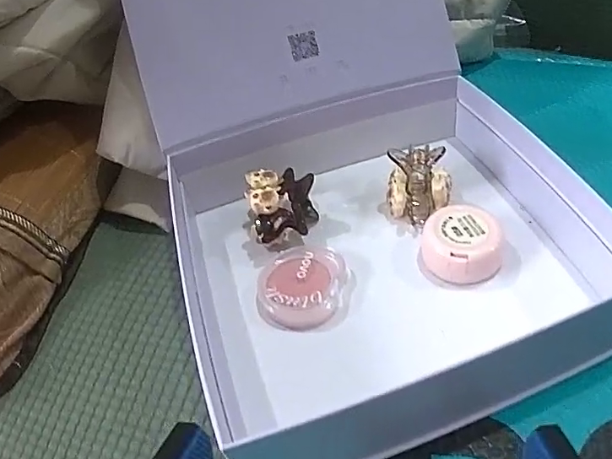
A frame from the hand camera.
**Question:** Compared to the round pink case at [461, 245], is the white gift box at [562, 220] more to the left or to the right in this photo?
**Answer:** Right.

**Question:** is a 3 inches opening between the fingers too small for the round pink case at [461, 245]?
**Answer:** No.

